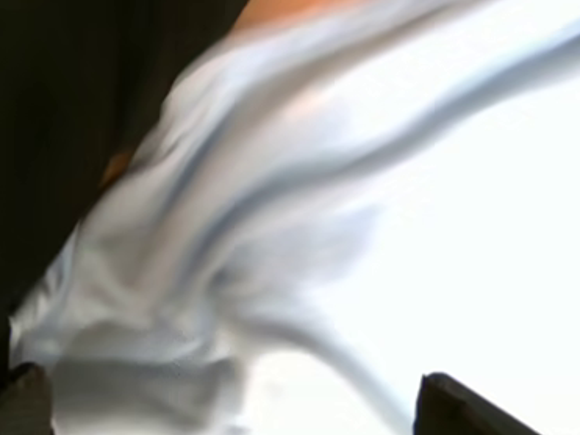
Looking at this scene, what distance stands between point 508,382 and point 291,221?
0.129 m

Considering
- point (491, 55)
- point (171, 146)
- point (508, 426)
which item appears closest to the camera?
point (508, 426)

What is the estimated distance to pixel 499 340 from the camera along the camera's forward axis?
9.10 inches

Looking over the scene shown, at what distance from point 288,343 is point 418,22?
0.434ft

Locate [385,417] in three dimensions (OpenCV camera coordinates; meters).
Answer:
(0.040, 0.085, 0.222)

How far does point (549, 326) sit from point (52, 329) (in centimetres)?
20.5

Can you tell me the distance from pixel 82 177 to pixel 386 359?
14.2 centimetres

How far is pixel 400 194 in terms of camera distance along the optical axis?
201 mm

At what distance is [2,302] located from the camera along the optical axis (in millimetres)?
188

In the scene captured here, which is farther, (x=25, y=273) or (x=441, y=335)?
(x=441, y=335)

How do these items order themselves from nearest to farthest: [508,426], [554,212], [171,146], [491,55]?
[508,426], [171,146], [491,55], [554,212]

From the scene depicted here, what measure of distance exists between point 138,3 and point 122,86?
3.0cm

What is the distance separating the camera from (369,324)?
21.0 cm

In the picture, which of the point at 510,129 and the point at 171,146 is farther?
the point at 510,129

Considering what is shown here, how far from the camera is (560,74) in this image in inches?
8.16

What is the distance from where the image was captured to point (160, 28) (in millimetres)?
178

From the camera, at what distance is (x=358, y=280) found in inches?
8.06

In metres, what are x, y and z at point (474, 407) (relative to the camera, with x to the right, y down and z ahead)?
(0.027, 0.029, 0.080)

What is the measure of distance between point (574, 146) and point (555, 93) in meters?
0.023

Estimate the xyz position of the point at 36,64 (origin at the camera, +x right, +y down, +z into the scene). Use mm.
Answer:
(-90, -54, 171)

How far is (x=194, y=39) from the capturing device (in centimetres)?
18.3

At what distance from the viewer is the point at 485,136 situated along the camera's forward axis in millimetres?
204

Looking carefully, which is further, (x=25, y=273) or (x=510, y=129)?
(x=510, y=129)
